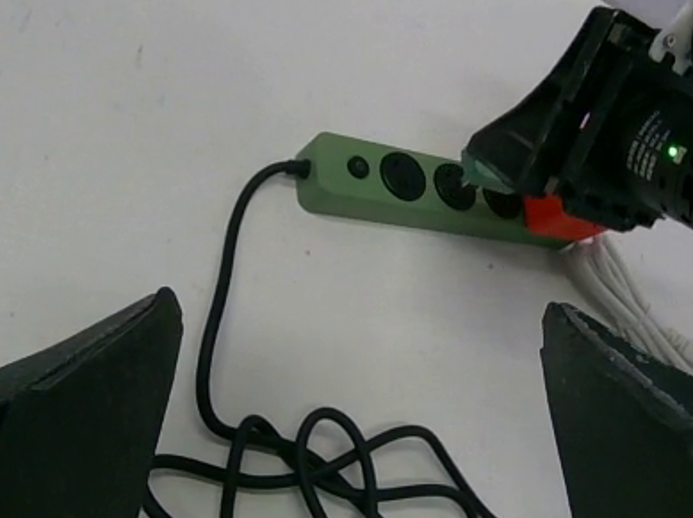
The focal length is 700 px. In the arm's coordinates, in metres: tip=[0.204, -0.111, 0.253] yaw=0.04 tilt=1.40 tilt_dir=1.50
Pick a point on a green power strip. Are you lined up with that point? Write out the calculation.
Green power strip: pixel (367, 182)
Spot straight below the gripper: (87, 466)
Offset right in the image: about 0.129 m
Offset up in the image: about 0.188 m
Image right, in the arm's axes = (cos(yaw), sin(yaw)) = (cos(0.04), sin(0.04)) = (0.999, 0.040)
Image up, in the arm's axes = (-sin(yaw), cos(yaw)) = (-0.040, 0.999)
Move = offset right * image right + offset up * image up = 0.129 * (0.999, 0.040) + 0.188 * (-0.040, 0.999) = (0.121, 0.193) m
Target = tip + move = (0.204, -0.111) + (0.121, 0.193) = (0.325, 0.082) m
Length of the move = sqrt(0.121^2 + 0.193^2) = 0.228 m
Lined up (within 0.02 m)? 0.228 >= 0.02, so no
